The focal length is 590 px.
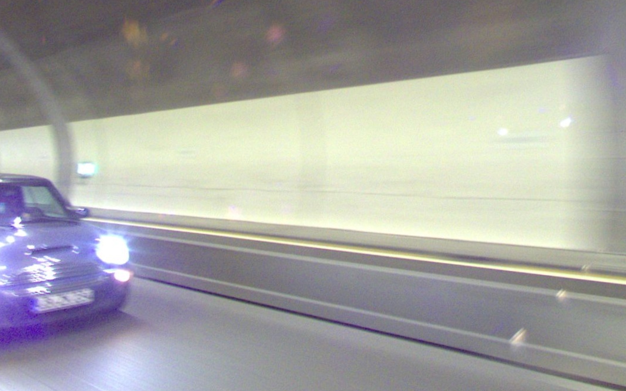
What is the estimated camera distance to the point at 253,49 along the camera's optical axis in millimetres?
13414

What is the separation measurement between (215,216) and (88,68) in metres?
6.97

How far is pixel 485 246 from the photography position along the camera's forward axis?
372 inches

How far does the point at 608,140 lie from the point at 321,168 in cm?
613

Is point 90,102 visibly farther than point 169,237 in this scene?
Yes

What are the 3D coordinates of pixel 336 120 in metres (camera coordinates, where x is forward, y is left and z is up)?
(12.65, -0.51, 1.59)

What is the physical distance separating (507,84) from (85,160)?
16.2 m

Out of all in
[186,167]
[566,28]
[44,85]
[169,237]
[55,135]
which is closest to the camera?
[566,28]

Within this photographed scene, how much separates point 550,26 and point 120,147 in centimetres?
1453

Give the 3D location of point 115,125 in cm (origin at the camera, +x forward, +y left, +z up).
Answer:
(1929, 632, 222)

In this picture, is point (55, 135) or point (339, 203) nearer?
point (339, 203)

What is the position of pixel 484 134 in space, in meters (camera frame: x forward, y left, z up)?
(10.24, -3.05, 1.05)

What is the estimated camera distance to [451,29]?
10.0 meters

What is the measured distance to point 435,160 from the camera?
10992mm

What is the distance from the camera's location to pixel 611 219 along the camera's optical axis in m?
8.71

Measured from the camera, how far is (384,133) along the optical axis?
11.8m

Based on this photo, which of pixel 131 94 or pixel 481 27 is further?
pixel 131 94

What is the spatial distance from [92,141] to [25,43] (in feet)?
12.2

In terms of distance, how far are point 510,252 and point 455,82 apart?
332cm

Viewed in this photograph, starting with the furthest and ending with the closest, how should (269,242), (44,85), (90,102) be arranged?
1. (44,85)
2. (90,102)
3. (269,242)

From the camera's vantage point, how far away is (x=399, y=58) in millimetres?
10976

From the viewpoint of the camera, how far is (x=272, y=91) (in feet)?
45.1

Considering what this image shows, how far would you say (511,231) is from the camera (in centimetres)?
978
